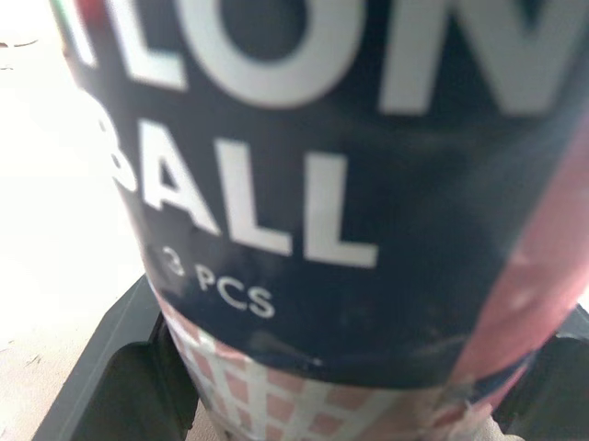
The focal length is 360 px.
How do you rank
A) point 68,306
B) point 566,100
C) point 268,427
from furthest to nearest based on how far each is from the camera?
point 68,306
point 268,427
point 566,100

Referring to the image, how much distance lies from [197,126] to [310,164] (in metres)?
0.016

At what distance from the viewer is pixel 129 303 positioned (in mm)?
67

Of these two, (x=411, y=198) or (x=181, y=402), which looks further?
(x=181, y=402)

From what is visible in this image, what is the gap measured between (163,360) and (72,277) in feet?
0.229

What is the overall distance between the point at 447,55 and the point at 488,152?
0.012 meters

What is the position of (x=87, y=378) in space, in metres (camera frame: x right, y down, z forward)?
(-0.032, 0.025, 0.056)

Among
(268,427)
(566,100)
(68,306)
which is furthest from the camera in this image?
(68,306)

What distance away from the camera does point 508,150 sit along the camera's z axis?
0.042 m

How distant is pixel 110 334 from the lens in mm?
61

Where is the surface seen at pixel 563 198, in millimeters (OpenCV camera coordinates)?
(35, -3, 46)

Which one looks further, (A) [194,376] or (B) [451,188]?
(A) [194,376]

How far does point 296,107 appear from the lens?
0.042m

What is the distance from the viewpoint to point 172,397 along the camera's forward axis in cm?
6.9

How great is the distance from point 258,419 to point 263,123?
1.94 inches

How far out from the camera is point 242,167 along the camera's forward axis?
47mm

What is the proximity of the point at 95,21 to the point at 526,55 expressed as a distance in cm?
5.1

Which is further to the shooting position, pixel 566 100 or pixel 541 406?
pixel 541 406

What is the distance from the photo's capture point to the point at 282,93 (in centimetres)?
4.2

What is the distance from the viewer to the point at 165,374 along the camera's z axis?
0.216 feet

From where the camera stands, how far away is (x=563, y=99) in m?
0.041

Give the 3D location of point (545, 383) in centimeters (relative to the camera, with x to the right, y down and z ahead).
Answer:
(4.4, 2.9, 6.3)
